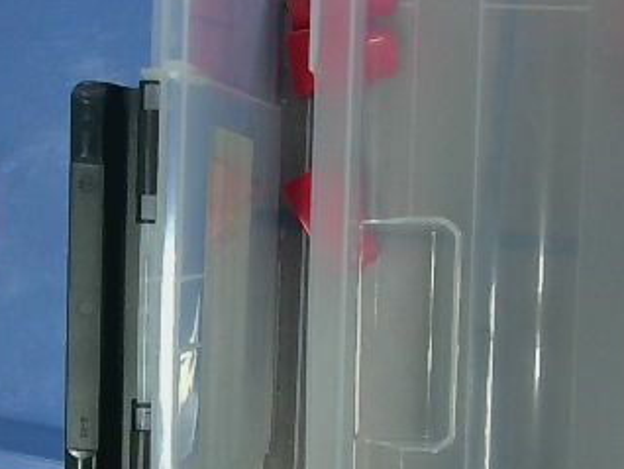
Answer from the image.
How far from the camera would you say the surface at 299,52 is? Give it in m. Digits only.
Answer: 0.459
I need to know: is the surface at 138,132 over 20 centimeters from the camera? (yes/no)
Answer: Yes
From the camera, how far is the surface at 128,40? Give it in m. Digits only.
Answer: 0.501
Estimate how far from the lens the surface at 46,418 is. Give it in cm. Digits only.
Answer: 50.9
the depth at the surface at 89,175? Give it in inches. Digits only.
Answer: 13.8
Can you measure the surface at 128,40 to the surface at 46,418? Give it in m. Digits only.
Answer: 0.216
